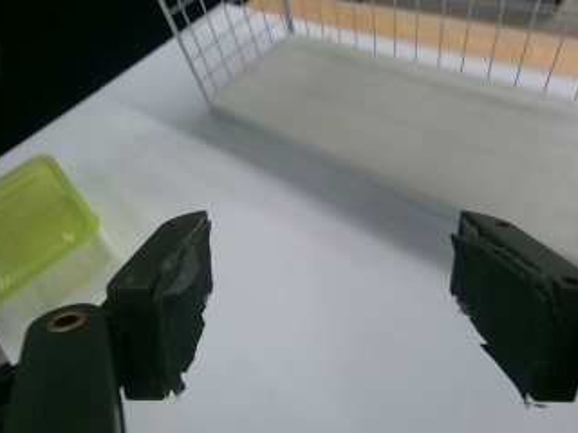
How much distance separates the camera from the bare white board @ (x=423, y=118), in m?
0.354 m
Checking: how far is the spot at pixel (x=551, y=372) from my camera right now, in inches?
2.7 in
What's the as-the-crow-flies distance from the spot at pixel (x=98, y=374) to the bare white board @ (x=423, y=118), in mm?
352 mm
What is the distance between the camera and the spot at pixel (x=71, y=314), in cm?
6.9 cm
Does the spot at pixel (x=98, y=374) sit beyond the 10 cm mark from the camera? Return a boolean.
false
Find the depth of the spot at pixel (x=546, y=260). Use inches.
2.9 in
